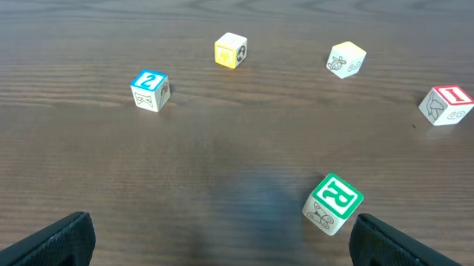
Question: How far do I need to slide sideways to line up with the pale block located at (150, 85)? Report lengths in millimeters.
Answer: 72 millimeters to the left

Question: How far forward is the pale block located at (150, 85), measured from the fingertips along where the gripper points? Report lengths in millimeters.
Answer: about 207 millimeters

